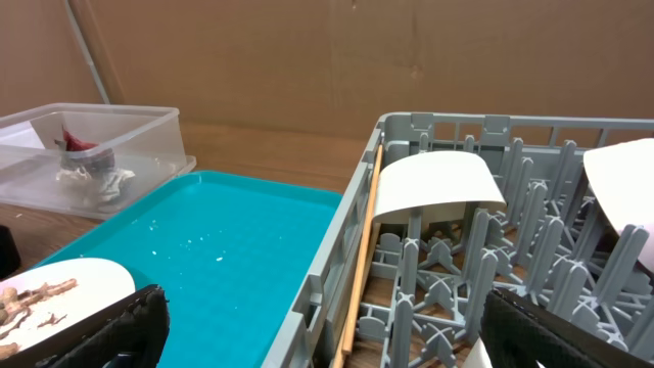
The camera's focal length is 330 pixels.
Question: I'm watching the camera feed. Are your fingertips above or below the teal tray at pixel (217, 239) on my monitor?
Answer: Below.

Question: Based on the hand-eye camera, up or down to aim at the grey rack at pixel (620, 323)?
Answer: down

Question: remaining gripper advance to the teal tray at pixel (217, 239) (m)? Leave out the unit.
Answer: 0.263

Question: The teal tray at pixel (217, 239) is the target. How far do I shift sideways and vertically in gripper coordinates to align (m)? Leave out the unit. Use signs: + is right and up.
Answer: (-0.131, -0.158)

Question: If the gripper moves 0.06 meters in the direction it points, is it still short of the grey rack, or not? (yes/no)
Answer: Yes.

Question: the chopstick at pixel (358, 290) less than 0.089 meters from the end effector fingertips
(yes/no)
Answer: No.

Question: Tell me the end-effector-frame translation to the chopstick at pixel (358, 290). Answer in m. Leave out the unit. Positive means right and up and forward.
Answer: (0.027, -0.120, 0.136)

